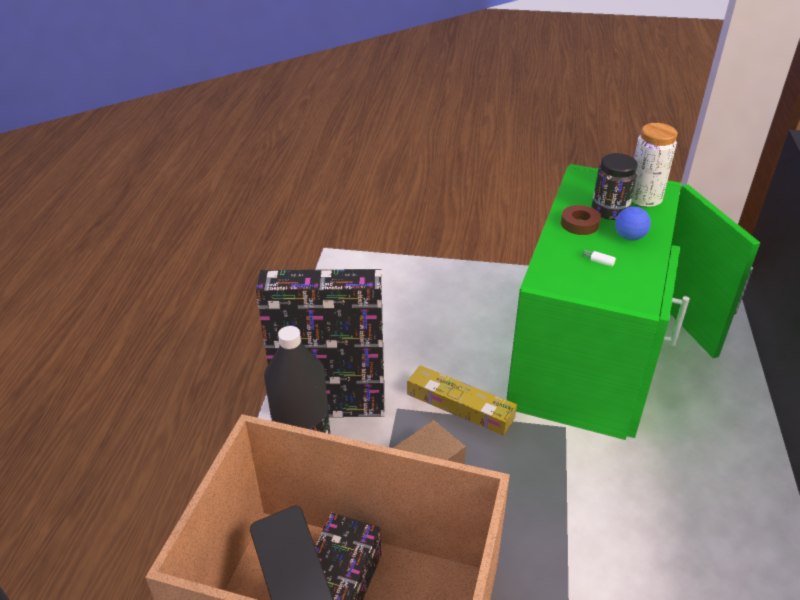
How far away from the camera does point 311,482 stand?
112.3 cm

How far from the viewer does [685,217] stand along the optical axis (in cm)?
146.0

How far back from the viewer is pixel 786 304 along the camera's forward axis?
4.488ft

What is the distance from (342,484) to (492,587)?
0.858 feet

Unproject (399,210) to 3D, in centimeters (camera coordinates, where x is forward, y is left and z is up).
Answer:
(317.1, 0.2, 36.8)

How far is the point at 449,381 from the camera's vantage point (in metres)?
1.384

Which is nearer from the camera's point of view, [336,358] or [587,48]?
[336,358]

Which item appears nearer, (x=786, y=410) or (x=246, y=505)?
(x=246, y=505)

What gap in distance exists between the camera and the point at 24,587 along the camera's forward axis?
74.46 inches

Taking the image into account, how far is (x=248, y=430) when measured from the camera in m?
1.086

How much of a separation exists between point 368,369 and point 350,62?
337.5 centimetres

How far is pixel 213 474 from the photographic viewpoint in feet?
3.294

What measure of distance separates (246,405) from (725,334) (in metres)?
1.431

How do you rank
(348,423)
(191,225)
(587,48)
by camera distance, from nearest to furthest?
(348,423) → (191,225) → (587,48)

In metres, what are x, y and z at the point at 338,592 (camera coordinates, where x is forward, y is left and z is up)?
(1.029, 0.082, -0.390)

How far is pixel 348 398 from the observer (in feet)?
4.390

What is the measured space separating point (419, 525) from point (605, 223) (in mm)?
615

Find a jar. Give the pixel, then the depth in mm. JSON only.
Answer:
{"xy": [653, 163], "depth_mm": 1328}
